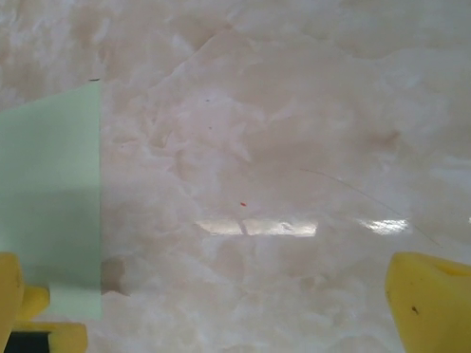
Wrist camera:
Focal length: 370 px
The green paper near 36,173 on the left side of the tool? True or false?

true

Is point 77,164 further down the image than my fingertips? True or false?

false

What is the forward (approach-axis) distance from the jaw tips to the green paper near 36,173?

213mm

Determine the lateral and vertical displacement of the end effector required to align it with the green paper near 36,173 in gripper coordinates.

left: 148mm; down: 107mm

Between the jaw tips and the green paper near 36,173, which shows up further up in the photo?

the green paper near 36,173

